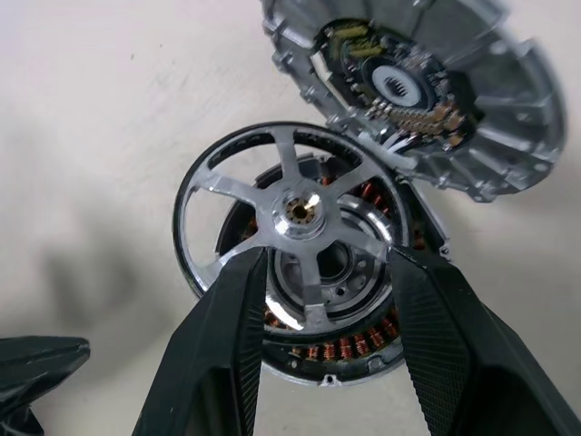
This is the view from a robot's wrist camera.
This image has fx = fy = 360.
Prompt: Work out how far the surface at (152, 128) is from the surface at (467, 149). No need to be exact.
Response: 18 cm.

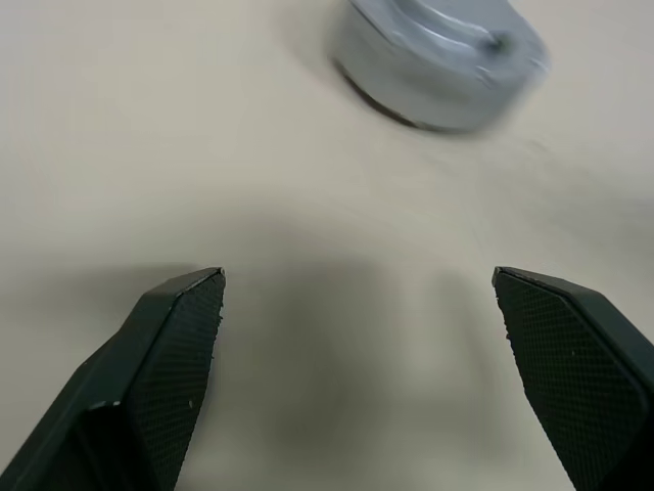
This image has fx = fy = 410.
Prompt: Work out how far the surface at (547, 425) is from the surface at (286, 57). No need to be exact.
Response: 15 cm.

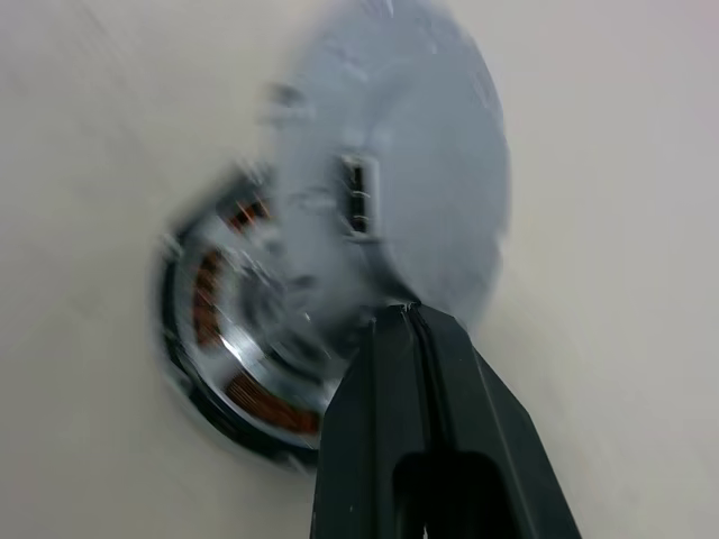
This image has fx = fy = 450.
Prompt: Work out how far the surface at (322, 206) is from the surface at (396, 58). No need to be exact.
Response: 3 cm.

